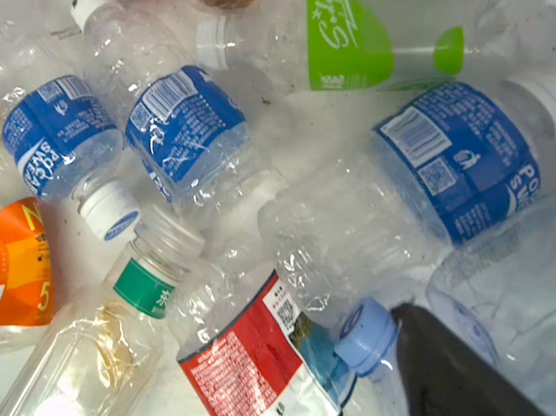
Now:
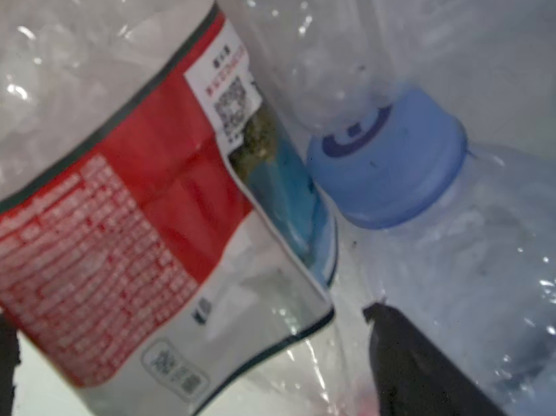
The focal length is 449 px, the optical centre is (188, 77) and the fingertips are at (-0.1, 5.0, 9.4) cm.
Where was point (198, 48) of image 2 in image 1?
[268, 287]
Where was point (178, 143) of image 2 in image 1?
[262, 328]
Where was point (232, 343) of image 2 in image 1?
out of view
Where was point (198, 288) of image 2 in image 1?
[277, 397]
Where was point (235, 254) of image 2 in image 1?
[294, 382]
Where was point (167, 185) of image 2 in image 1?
[260, 347]
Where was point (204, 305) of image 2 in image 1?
[281, 406]
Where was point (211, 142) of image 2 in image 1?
[278, 328]
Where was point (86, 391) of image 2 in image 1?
out of view
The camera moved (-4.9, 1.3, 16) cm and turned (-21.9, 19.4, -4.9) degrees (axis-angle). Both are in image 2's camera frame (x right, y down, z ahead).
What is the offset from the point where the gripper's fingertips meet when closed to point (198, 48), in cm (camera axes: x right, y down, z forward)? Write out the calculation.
In image 1: (268, 287)
Lens distortion: small
With the camera's turn undone = (268, 287) rotated by (21.9, -19.4, 4.9) degrees = (103, 100)
Shift in x = 103 - 198 = -95 px
Pixels from centre = 103 - 188 = -85 px
Depth = (focal length * move right - pixels from centre * move ahead) / shift = (449 * (-4.9) - (-85) * 16) / (-95) = (-2200.1 - (-1360)) / (-95) = -840.1 / (-95) = 8.8 cm
Right of the camera = (x - centre x) * depth / focal length = (198 - 188) * 8.8 / 449 = 0.2 cm
Down from the camera = (y - centre y) * depth / focal length = (48 - 77) * 8.8 / 449 = -0.6 cm
Offset = (right, down, depth) - fingertips = (0.2, -0.6, 8.8) - (-0.1, 5.0, 9.4) = (0.3, -5.6, -0.6) cm
If I closed now, would that point be between the fingertips? no
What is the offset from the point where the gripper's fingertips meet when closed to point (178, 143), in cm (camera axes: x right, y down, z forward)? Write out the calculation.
In image 1: (262, 328)
Lens distortion: small
With the camera's turn undone = (262, 328) rotated by (21.9, -19.4, 4.9) degrees = (95, 133)
Shift in x = 95 - 178 = -83 px
Pixels from centre = 95 - 188 = -93 px
Depth = (focal length * move right - pixels from centre * move ahead) / shift = (449 * (-4.9) - (-93) * 16) / (-83) = (-2200.1 - (-1488)) / (-83) = -712.1 / (-83) = 8.6 cm
Right of the camera = (x - centre x) * depth / focal length = (178 - 188) * 8.6 / 449 = -0.2 cm
Down from the camera = (y - centre y) * depth / focal length = (143 - 77) * 8.6 / 449 = 1.3 cm
Offset = (right, down, depth) - fingertips = (-0.2, 1.3, 8.6) - (-0.1, 5.0, 9.4) = (-0.1, -3.7, -0.8) cm
If I closed now, would that point be between the fingertips? no
